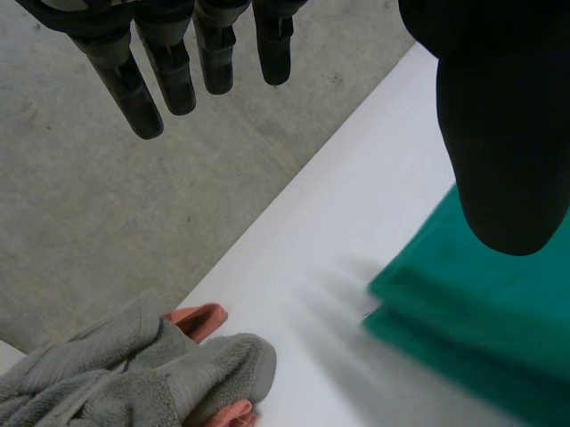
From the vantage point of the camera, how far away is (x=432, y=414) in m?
0.182

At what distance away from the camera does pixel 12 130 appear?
0.568 meters

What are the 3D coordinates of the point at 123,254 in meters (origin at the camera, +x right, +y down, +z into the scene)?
(-0.300, 0.071, 0.643)

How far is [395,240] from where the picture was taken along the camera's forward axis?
0.307 metres

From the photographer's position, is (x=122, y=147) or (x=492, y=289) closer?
(x=492, y=289)

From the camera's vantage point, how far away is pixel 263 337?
353mm

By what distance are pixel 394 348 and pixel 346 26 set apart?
0.698 meters

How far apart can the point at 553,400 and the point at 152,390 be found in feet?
0.826

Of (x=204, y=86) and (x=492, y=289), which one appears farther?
(x=204, y=86)

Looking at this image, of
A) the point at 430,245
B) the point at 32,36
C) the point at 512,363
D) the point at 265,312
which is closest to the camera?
the point at 512,363

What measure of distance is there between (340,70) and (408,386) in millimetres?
672

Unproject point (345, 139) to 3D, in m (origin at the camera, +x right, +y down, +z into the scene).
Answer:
(0.109, -0.143, 0.645)

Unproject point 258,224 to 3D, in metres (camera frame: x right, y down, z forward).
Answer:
(-0.052, 0.016, 0.671)

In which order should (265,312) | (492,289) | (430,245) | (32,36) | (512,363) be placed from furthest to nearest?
(32,36), (265,312), (430,245), (492,289), (512,363)

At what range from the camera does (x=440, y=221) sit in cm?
28.0

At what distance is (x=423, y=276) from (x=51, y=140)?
62.2 cm

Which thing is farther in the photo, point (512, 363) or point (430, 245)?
point (430, 245)

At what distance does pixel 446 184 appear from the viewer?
0.311 meters

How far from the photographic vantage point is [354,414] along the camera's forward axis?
214 millimetres

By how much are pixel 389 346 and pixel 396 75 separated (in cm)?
61.9

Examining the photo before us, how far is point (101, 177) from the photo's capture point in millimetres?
616

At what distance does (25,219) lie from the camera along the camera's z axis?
58.8cm

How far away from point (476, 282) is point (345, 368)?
0.348 ft
